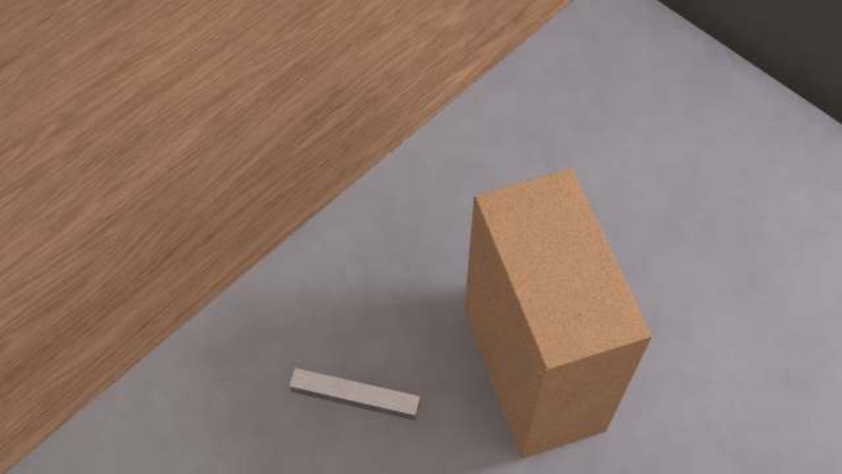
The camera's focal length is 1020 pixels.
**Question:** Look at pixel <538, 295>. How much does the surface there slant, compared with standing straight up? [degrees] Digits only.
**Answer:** 90

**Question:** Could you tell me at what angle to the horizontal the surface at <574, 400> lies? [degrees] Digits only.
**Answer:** 90

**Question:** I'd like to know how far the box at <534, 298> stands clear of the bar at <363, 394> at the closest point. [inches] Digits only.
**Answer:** 2.9

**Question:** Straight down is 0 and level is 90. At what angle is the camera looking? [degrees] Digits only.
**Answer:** 29

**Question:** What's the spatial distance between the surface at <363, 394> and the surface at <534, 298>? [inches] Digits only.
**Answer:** 10.3

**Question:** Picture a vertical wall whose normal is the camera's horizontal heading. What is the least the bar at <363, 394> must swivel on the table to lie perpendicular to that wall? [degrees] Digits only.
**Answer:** 76

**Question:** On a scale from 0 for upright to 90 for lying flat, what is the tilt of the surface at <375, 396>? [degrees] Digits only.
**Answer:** 90

